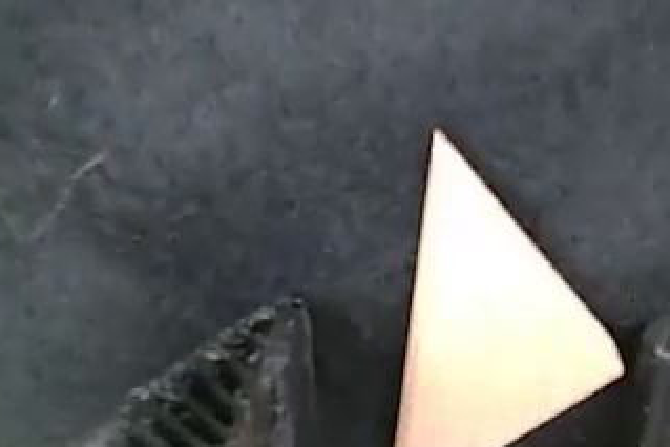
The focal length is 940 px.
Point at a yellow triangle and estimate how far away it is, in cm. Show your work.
Pixel: (507, 349)
Opposite edges: (411, 320), (613, 344)
Span in the image = √((613 - 411)² + (344 - 320)²) = 203 px
Real span ≈ 2.6 cm
Distance from the camera = focal length × real span / span in the image = 940 × 2.6 / 203 = 12.0 cm
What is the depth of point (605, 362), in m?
0.120
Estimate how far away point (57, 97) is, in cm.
11.0
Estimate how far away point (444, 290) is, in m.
0.117
